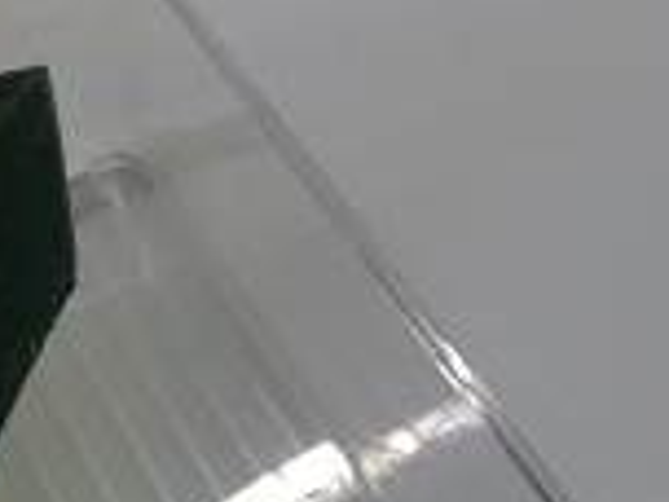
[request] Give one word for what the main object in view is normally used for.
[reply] Holding
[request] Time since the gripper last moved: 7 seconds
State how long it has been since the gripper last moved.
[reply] It has been 7 seconds since the gripper last moved.
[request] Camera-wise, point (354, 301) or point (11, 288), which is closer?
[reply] point (11, 288)
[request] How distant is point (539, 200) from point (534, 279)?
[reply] ~2.7 cm
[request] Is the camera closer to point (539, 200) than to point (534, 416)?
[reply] no
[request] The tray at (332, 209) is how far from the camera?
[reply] ~25.4 cm
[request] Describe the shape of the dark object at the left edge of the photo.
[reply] It is angular, with straight edges and a blunt corner pointing to the right.
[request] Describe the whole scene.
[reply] A clear plastic tray-like item with parallel ridges lies on a plain grey surface. Bright reflections shine off the plastic near the bottom, and the picture is rather blurry.
